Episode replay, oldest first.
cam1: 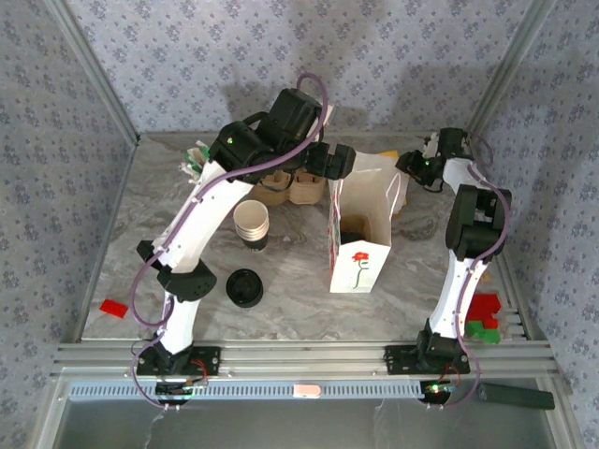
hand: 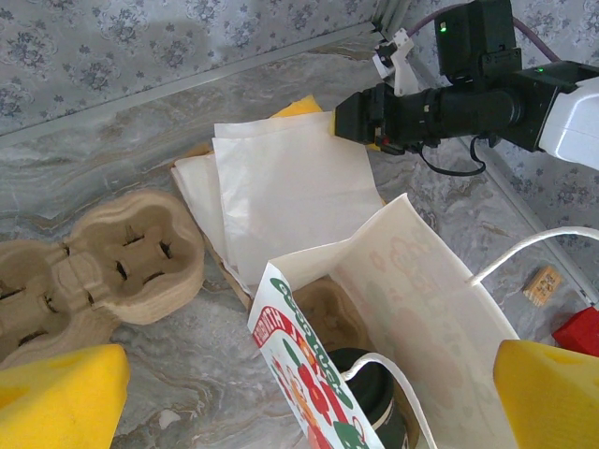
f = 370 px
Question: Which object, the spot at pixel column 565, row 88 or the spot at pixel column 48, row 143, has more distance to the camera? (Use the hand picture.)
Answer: the spot at pixel column 48, row 143

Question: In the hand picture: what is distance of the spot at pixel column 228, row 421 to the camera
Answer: approximately 0.411 metres

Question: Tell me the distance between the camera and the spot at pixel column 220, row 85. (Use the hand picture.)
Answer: approximately 0.588 metres

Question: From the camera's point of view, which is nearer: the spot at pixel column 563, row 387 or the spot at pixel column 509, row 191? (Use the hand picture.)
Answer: the spot at pixel column 563, row 387

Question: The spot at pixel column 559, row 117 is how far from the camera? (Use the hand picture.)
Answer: approximately 0.282 metres

